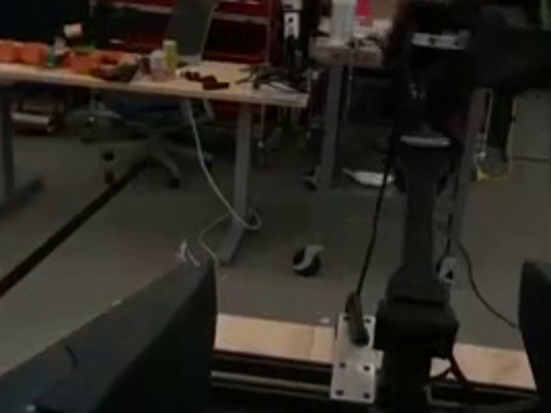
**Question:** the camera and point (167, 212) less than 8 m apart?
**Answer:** Yes.

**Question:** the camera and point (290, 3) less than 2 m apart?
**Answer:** No.

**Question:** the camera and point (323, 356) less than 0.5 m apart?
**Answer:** No.

